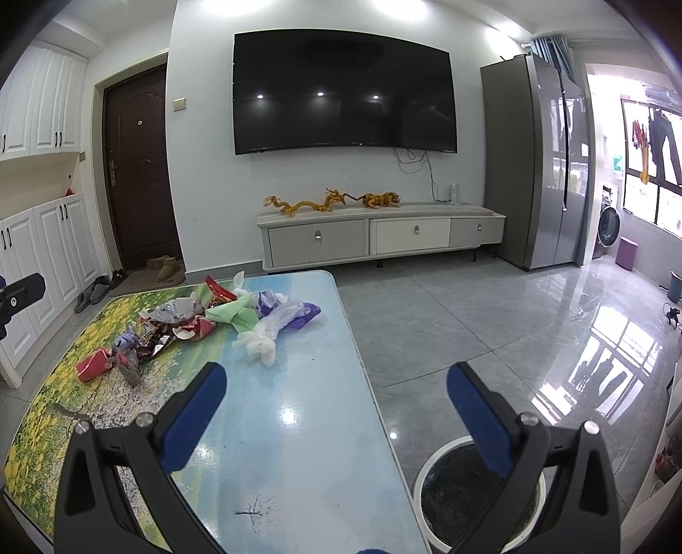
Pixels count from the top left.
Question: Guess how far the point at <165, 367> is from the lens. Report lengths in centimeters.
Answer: 30.0 cm

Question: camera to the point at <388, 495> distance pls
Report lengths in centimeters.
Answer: 16.1 cm

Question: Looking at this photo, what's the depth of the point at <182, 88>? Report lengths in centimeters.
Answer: 107.7 cm

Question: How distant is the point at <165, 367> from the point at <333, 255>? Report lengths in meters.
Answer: 1.278 m

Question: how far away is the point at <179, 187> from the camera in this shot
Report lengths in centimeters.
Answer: 137.2 cm

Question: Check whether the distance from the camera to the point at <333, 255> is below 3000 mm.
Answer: yes

